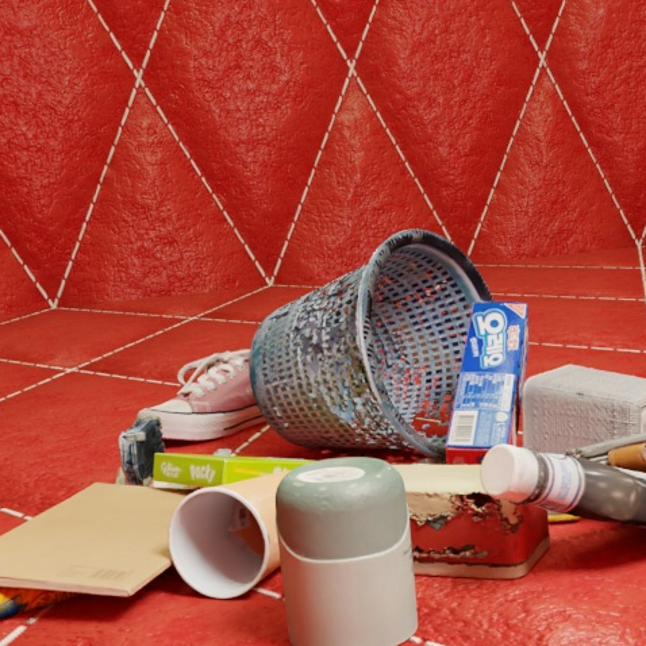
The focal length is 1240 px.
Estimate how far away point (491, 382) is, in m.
1.103
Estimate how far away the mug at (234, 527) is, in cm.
91.1
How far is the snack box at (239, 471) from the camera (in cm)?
106.6
